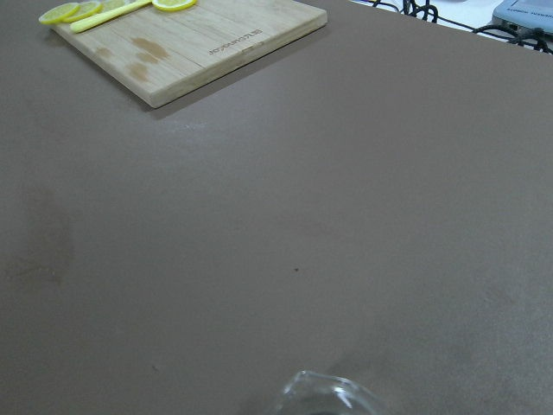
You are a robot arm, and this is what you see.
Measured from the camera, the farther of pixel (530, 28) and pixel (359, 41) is pixel (530, 28).
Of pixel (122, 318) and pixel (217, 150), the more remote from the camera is pixel (217, 150).
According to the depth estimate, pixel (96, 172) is 0.331 m from the camera.
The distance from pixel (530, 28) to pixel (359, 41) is 0.334 m.
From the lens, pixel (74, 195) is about 0.314 m away.
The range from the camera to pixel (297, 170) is 0.307 m.
